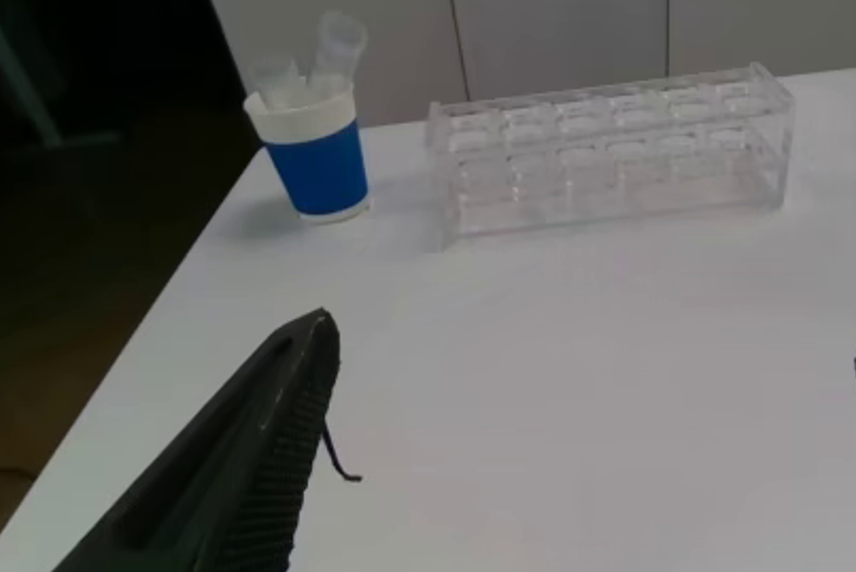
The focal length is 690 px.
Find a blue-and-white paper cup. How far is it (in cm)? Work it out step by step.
Location: (306, 132)
Endpoints: (300, 108), (318, 219)
Apparent size = √((318 - 300)² + (219 - 108)²) = 112 px
True size ≈ 8.2 cm
Depth = focal length · true size / apparent size = 690 · 8.2 / 112 = 50.5 cm
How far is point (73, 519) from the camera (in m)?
0.329
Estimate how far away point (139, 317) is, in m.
1.891
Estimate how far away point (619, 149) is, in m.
0.456
